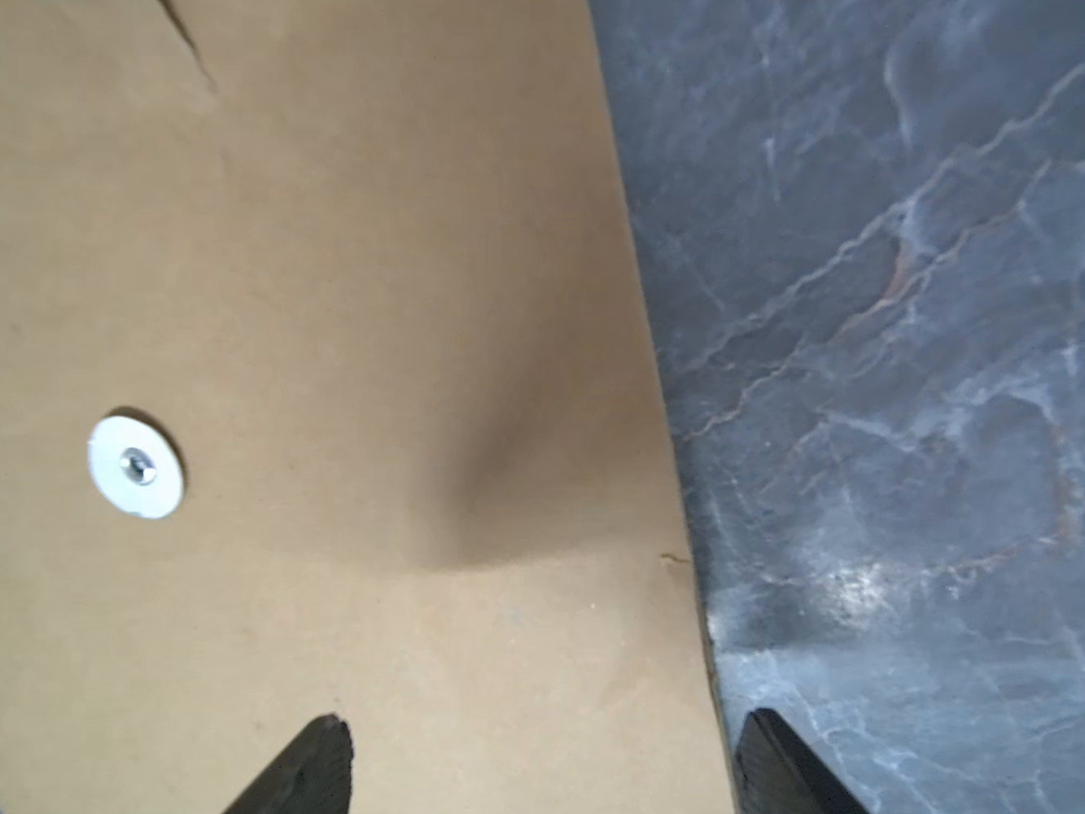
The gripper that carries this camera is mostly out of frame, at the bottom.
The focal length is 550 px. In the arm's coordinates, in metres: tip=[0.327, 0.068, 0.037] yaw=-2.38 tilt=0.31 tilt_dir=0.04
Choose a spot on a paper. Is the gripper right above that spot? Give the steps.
Paper: at (270, 220)
Going straight down, the gripper lands at: (577, 657)
Error right in the image ≈ -0.063 m
Error up in the image ≈ 0.086 m
Image right, in the arm's axes = (cos(yaw), sin(yaw)) = (cos(-2.38), sin(-2.38)) = (-0.724, -0.690)
Image up, in the arm's axes = (-sin(yaw), cos(yaw)) = (0.690, -0.724)
Move = error right × image right + error up × image up = -0.063 × (-0.724, -0.690) + 0.086 × (0.690, -0.724) = (0.105, -0.019) m
Target = tip + move = (0.327, 0.068) + (0.105, -0.019) = (0.432, 0.049) m
Length of the move = √(0.105² + (-0.019)²) = 0.107 m
Lined up (within 0.02 m)? 0.107 ≥ 0.02, so no
